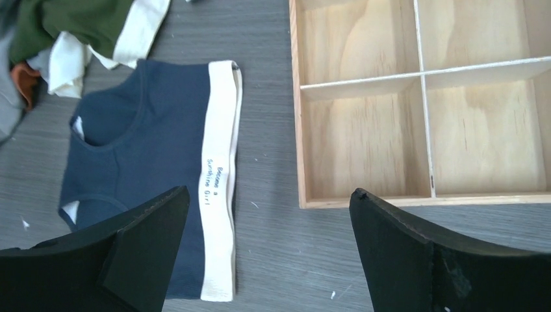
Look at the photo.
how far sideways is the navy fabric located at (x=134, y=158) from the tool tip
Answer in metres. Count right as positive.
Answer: -0.169
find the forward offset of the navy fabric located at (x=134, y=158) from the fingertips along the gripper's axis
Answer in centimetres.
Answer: 14.5
